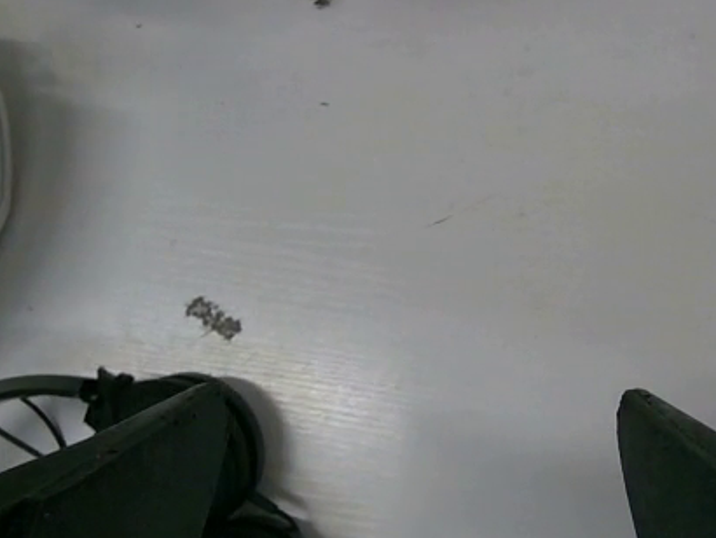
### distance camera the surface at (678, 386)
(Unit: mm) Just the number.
287

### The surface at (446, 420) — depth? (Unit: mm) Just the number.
304

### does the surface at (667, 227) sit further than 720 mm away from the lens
No

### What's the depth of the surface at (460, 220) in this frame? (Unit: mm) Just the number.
322

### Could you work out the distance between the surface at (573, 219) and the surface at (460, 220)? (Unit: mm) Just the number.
53

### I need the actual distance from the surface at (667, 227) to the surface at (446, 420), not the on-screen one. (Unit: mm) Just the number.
135

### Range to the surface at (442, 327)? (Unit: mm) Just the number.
313

